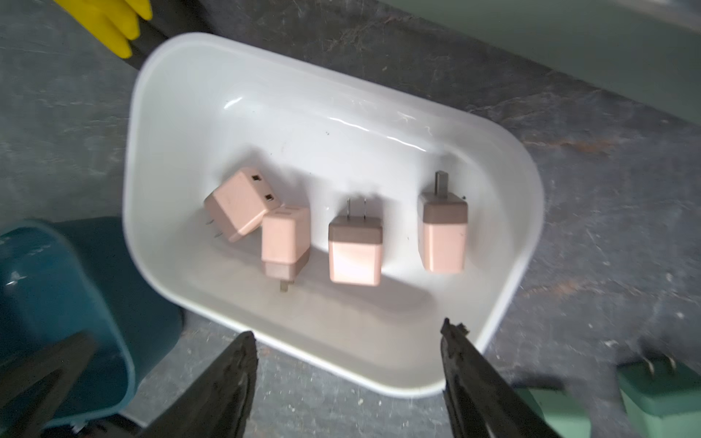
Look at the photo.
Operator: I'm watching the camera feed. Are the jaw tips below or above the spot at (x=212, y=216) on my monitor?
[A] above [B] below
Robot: [B] below
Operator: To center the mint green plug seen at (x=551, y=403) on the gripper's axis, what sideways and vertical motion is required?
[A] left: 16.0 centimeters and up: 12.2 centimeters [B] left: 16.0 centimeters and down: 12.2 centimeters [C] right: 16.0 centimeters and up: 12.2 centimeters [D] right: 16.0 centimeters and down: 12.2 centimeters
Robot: [D] right: 16.0 centimeters and down: 12.2 centimeters
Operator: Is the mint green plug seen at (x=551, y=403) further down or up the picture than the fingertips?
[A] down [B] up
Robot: [A] down
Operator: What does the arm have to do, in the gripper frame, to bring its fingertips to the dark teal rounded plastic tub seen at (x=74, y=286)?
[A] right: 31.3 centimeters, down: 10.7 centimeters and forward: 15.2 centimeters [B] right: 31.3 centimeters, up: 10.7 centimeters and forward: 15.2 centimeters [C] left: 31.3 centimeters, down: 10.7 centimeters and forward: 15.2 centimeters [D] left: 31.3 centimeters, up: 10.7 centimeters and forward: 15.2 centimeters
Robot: [C] left: 31.3 centimeters, down: 10.7 centimeters and forward: 15.2 centimeters
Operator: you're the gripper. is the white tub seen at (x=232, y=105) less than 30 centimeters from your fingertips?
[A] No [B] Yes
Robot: [B] Yes
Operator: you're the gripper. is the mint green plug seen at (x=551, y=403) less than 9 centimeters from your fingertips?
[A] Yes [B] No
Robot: [B] No
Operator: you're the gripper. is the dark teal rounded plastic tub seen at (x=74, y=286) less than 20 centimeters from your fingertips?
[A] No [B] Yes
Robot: [A] No
